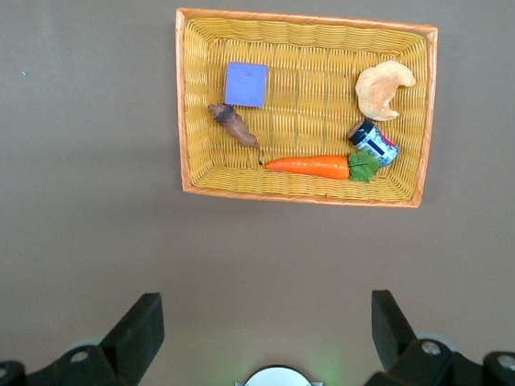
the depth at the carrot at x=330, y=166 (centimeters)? 60 cm
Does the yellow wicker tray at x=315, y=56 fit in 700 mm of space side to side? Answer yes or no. Yes
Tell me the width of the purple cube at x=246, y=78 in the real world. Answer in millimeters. 60 mm
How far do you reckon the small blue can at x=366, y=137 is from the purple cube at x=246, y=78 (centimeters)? 21 cm
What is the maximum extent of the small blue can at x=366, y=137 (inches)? 3 in
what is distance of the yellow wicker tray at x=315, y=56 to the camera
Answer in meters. 0.59 m
